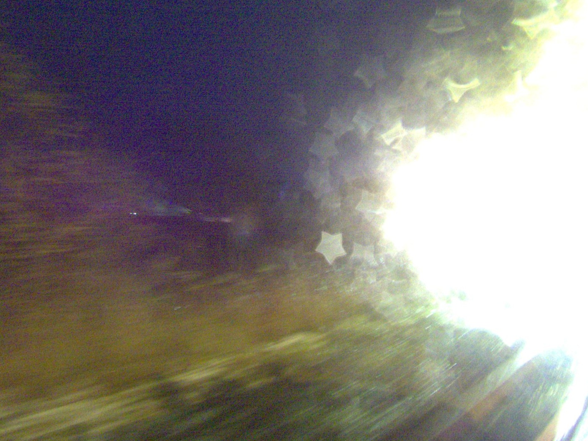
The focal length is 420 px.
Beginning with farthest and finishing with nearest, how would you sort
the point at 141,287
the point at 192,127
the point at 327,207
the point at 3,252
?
the point at 192,127
the point at 141,287
the point at 327,207
the point at 3,252

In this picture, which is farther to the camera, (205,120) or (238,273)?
(205,120)

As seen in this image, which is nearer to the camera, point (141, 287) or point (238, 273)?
point (238, 273)

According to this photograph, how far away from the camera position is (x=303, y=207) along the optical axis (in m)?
42.3

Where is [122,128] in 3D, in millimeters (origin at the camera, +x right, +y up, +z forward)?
(-3953, 2028, 9419)

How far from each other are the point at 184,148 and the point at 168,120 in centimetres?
360

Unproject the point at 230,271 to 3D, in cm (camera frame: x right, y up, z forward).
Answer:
(-439, -338, 2891)

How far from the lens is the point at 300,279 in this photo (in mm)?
25552

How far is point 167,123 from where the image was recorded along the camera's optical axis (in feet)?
169

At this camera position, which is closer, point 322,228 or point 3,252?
point 3,252

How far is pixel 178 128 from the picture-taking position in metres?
49.4

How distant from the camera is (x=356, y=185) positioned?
26044 millimetres

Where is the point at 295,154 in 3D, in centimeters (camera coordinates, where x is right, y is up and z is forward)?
(33, 950, 6213)

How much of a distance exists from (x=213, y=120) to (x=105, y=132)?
4119cm

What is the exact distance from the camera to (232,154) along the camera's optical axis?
28.3m

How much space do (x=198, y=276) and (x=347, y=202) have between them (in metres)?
12.8

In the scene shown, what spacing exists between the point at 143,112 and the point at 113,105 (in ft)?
2.78

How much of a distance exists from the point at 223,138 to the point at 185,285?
2518cm

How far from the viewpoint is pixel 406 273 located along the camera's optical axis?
8.30 metres

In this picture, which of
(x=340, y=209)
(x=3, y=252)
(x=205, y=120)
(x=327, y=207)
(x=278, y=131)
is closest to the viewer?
(x=3, y=252)

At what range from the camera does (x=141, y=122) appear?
11.2 m

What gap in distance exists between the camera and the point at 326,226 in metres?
25.4

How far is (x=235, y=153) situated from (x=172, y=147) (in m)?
25.0
